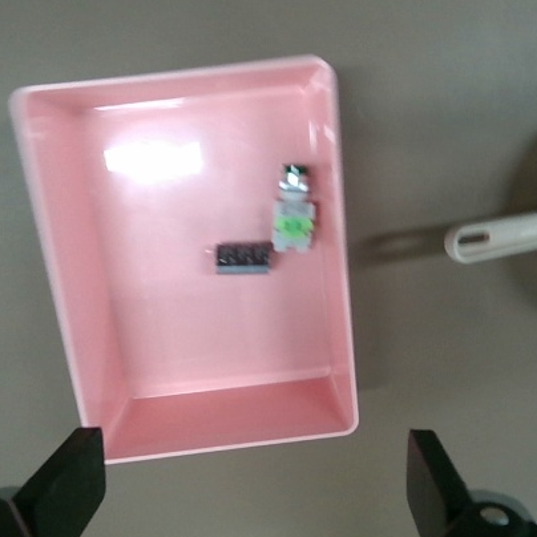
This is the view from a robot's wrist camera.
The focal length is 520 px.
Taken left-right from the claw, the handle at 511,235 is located 8.3 inches right.
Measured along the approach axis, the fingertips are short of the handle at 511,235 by 12.0 inches.
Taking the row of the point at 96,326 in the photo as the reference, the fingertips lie below it.
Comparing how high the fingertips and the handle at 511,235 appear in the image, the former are lower.
